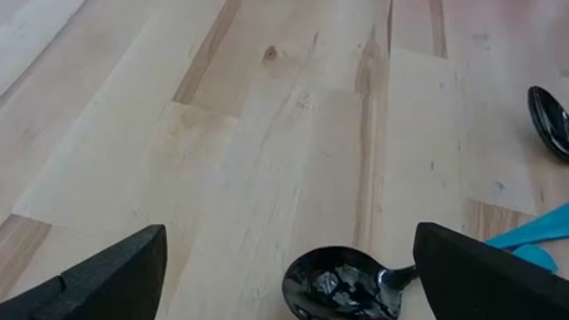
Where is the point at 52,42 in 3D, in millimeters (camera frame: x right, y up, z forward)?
(-153, 78, 256)

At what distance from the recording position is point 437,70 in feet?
0.985

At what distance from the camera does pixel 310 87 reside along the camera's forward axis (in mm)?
268

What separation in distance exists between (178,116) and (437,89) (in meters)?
0.177

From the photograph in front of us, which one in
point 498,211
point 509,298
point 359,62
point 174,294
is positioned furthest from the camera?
point 359,62

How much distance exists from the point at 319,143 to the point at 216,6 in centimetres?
14.8

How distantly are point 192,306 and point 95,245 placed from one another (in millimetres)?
54

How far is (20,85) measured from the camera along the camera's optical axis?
0.229 metres

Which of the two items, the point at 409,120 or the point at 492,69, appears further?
the point at 492,69

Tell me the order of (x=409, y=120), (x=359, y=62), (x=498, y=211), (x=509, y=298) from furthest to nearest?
1. (x=359, y=62)
2. (x=409, y=120)
3. (x=498, y=211)
4. (x=509, y=298)

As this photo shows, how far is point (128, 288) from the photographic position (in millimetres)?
79

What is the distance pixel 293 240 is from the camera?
196 millimetres

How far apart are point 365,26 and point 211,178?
0.620ft

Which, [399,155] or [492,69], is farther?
[492,69]

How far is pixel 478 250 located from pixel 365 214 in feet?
0.408

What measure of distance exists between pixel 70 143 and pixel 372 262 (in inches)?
6.54

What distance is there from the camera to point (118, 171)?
0.204 meters

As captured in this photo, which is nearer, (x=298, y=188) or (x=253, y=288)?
(x=253, y=288)

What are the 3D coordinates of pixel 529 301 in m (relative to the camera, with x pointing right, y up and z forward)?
(0.041, -0.024, 0.070)

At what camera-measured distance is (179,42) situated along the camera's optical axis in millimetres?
275

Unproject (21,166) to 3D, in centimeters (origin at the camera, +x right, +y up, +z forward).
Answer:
(-13.5, -0.3, 19.6)

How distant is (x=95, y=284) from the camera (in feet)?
0.225

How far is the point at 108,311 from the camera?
0.071 metres
